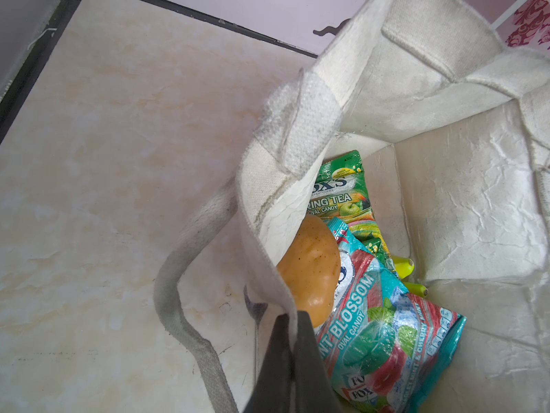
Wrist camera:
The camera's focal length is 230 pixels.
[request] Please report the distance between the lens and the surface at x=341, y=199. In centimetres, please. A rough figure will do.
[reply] 28 cm
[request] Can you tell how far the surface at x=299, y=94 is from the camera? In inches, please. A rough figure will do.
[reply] 4 in
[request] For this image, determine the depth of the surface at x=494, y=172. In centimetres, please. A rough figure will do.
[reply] 19 cm
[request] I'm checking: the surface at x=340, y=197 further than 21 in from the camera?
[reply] no
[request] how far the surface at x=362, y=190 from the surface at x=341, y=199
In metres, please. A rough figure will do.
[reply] 0.03 m
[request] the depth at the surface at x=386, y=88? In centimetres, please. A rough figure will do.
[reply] 16 cm
